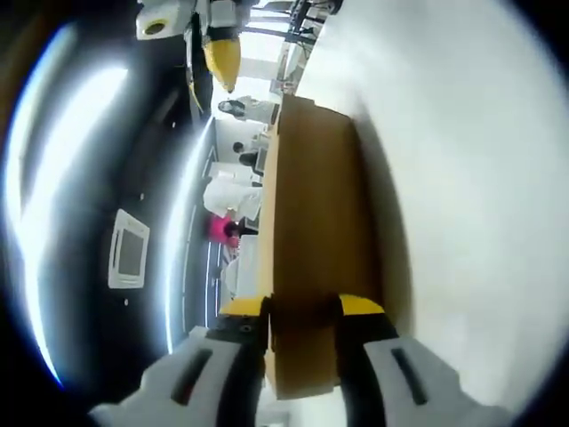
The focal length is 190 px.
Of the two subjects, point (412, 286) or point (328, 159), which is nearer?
point (412, 286)

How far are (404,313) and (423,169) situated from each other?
0.110 meters

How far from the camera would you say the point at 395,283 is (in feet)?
0.427

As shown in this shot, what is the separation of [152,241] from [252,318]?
3539 mm

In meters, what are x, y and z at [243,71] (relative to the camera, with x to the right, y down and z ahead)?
(-1.451, -3.872, 3.814)

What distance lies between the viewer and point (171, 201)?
10.256 feet

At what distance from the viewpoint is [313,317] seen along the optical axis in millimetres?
110

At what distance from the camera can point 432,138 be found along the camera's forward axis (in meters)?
0.103

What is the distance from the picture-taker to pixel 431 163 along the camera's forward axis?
0.347 ft

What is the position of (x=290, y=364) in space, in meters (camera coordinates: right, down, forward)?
(-0.004, 0.096, 0.093)

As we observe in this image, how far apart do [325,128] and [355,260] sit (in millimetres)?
137

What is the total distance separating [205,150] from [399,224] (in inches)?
227.84

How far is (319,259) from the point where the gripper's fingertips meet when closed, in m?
0.027

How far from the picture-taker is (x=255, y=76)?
3978 millimetres

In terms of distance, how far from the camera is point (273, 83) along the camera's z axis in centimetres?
405.5

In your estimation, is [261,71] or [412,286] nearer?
[412,286]

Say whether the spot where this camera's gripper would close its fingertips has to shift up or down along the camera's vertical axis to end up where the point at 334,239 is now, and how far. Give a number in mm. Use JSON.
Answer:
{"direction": "up", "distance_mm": 32}

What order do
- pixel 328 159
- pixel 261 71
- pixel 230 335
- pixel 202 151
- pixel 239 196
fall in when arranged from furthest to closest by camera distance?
pixel 202 151 → pixel 261 71 → pixel 239 196 → pixel 328 159 → pixel 230 335

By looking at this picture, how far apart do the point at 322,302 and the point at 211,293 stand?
6.252m

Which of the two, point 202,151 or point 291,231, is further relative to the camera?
point 202,151

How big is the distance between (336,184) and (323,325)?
0.370 ft

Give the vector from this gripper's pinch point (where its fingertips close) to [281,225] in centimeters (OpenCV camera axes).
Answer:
(-0.8, -4.4, 0.3)

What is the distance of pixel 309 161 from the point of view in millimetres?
158

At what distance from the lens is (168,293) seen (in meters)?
2.958

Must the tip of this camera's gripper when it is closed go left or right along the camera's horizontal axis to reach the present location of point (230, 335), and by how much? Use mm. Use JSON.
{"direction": "left", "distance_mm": 28}

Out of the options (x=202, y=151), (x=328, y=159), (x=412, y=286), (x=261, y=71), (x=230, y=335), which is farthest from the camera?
(x=202, y=151)

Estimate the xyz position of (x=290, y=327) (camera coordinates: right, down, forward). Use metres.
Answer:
(-0.004, 0.071, 0.103)
